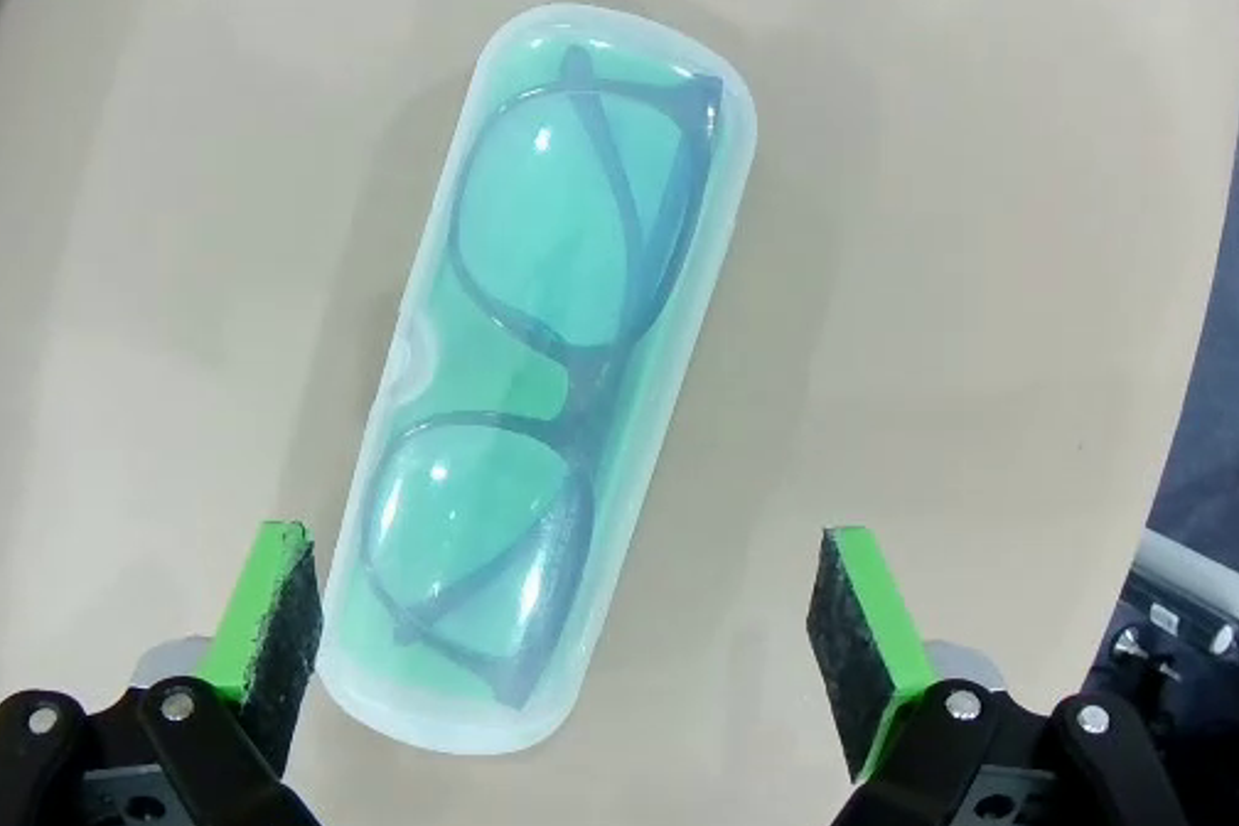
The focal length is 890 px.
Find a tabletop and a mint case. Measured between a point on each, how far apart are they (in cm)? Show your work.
Tabletop: pixel (99, 320), depth ≈ 18.4 cm
Mint case: pixel (551, 379), depth ≈ 18.3 cm
Offset in the image plane ≈ 10.6 cm
Depth offset = 18.4 − 18.3 = 0.1 cm
Distance = √(offset in the image plane² + depth offset²) = √(10.6² + 0.1²) = 10.6 cm
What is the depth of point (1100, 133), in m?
0.22
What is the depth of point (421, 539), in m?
0.18
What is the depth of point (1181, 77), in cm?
22.4
